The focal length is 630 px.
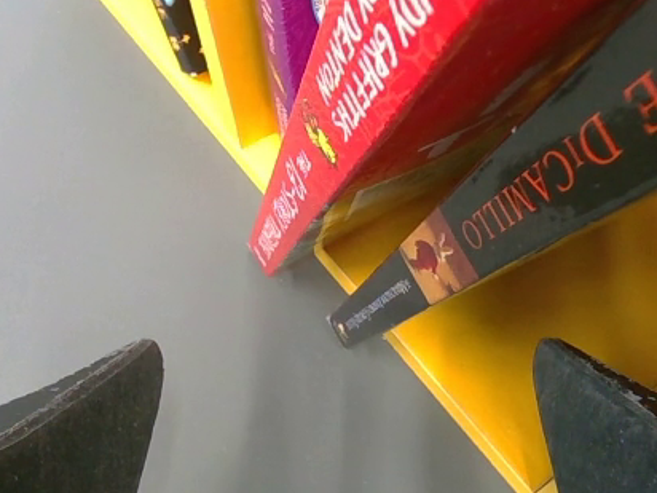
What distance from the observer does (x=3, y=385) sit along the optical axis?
0.22 metres

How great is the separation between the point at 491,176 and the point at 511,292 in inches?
5.40

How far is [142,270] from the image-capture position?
24.6 cm

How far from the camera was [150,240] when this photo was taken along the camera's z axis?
25.4 centimetres

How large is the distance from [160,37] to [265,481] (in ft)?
0.70

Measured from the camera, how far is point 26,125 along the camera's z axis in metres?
0.29

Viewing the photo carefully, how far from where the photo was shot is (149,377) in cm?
14.2

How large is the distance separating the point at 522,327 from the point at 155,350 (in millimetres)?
129

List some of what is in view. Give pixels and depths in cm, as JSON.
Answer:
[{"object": "black book", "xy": [603, 123], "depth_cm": 7.2}, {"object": "red book", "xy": [380, 59], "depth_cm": 8.0}]

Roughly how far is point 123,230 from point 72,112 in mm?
75

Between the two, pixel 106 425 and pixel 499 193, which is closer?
pixel 499 193

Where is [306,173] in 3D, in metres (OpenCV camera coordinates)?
(-0.004, -0.015, 0.129)

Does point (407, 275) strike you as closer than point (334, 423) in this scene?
Yes

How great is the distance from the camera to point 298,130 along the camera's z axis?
4.71 inches

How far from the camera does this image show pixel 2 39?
0.32 meters

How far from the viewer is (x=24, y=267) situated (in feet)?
0.82

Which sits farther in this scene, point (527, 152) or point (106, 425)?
point (106, 425)

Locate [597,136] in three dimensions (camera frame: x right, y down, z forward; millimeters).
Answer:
(32, -13, 73)
